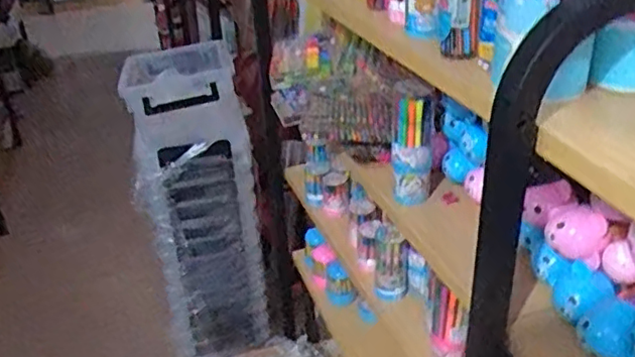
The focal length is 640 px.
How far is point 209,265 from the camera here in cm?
146.2

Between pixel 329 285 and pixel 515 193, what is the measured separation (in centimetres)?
80.4

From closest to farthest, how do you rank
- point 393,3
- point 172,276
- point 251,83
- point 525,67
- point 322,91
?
point 525,67, point 393,3, point 322,91, point 172,276, point 251,83

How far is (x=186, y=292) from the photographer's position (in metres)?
1.50

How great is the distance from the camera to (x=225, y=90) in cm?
137.7

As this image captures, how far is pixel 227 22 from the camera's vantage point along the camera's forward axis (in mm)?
2252

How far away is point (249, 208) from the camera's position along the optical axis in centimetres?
140.4

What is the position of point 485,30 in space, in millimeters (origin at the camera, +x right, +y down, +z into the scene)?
(173, -153, 656)

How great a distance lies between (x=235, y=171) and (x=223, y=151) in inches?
1.97

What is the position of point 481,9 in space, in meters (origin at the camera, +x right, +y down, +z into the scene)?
(0.171, -0.176, 0.663)

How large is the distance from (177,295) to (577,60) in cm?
114.5

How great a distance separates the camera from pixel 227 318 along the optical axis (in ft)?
4.99

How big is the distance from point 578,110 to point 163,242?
3.371ft

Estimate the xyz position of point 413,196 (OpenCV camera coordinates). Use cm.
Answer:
(13.5, 2.5, 88.9)

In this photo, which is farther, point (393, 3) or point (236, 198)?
point (236, 198)

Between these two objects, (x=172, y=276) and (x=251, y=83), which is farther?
(x=251, y=83)

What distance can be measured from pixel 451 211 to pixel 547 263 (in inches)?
8.60

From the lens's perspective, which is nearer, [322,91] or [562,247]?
[562,247]

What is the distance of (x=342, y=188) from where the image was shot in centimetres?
124.7

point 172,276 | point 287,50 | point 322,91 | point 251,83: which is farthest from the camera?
point 251,83

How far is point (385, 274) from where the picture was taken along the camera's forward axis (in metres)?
1.04

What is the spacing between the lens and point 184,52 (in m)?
1.52

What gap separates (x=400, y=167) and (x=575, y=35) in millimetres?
387
